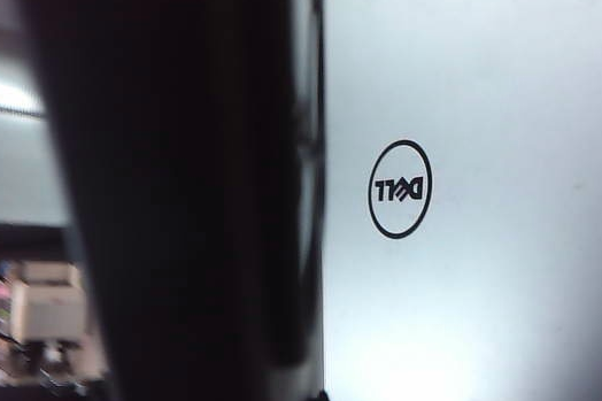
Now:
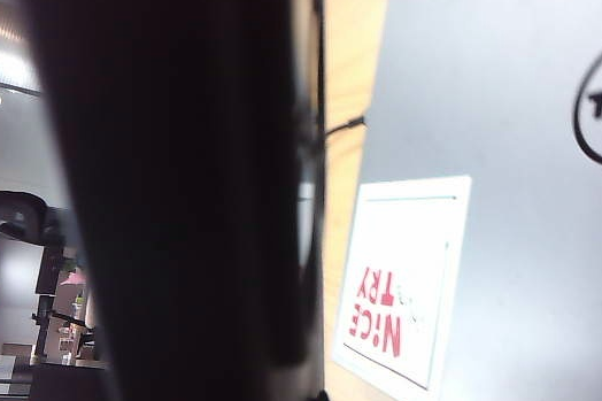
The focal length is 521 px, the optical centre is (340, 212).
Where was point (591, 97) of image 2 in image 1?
[376, 183]
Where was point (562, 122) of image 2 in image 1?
[362, 198]
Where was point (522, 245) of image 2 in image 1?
[345, 287]
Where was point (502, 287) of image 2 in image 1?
[336, 318]
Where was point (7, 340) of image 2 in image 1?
out of view
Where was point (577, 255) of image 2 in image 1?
[373, 297]
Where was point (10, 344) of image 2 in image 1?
out of view
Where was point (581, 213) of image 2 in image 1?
[374, 267]
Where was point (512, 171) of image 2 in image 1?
[338, 231]
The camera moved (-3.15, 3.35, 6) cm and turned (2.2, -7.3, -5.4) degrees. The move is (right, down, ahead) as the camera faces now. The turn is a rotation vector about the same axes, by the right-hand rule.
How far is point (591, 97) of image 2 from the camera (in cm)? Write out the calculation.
Match in image 1: (376, 183)
Lens distortion: small
Corrected for the turn = (376, 183) rotated by (-2.2, 7.3, 5.4) degrees = (445, 209)
Parallax in x = 445 - 591 = -146 px
Pixels from centre = 445 - 340 = 105 px
Depth = (focal length × move right - pixels from centre × move ahead) / parallax = (521 × (-3.15) - 105 × 6) / (-146) = (-1641.15 - 630) / (-146) = -2271.15 / (-146) = 15.6 cm
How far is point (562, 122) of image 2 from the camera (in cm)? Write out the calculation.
Match in image 1: (362, 198)
Lens distortion: small
Corrected for the turn = (362, 198) rotated by (-2.2, 7.3, 5.4) degrees = (429, 223)
Parallax in x = 429 - 562 = -133 px
Pixels from centre = 429 - 340 = 89 px
Depth = (focal length × move right - pixels from centre × move ahead) / parallax = (521 × (-3.15) - 89 × 6) / (-133) = (-1641.15 - 534) / (-133) = -2175.15 / (-133) = 16.4 cm
